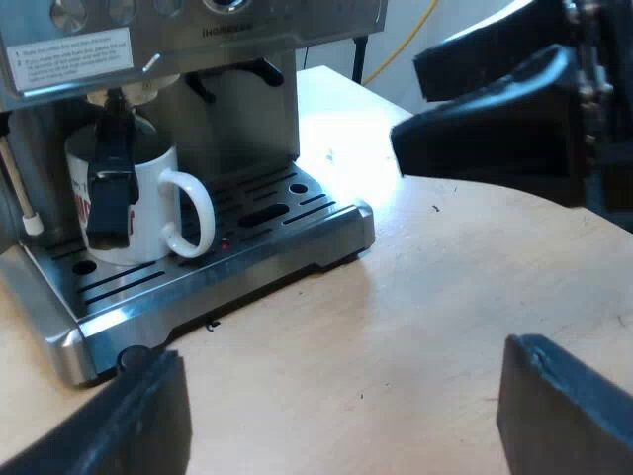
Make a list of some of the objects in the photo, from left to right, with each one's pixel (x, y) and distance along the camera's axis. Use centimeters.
black portafilter: [112, 179], 34.4 cm
white mug: [154, 219], 47.3 cm
silver espresso machine: [219, 76], 53.9 cm

